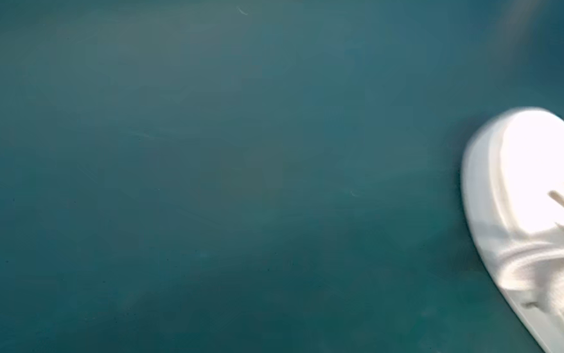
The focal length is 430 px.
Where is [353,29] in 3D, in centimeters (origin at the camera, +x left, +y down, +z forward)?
(-6.4, -11.9, 36.5)

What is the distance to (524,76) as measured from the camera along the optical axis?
351 mm

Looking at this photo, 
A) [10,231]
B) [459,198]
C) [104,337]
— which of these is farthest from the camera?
[459,198]

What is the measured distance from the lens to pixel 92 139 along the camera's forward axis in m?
0.296

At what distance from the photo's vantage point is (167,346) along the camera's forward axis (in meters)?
0.238

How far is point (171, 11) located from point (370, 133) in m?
0.185

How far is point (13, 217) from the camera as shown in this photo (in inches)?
10.60

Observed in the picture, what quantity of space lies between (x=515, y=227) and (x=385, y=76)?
0.515ft

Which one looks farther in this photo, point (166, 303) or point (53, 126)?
point (53, 126)

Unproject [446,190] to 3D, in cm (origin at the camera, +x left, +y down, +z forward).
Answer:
(-11.6, 1.0, 28.9)

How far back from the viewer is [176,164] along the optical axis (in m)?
0.290

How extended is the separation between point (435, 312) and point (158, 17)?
0.287 m

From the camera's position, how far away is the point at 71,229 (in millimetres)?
266

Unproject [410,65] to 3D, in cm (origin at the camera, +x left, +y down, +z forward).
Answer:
(-11.0, -8.7, 34.7)

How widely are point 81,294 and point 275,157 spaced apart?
0.420ft

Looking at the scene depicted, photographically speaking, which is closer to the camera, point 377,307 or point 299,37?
point 377,307

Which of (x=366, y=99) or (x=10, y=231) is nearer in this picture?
(x=10, y=231)

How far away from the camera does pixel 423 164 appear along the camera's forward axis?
29.9 centimetres

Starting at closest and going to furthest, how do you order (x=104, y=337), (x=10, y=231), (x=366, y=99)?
1. (x=104, y=337)
2. (x=10, y=231)
3. (x=366, y=99)

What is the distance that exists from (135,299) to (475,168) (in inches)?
8.43

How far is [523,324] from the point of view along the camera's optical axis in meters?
0.245

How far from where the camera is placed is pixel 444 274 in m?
0.260

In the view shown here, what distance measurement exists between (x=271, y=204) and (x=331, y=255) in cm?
4.8
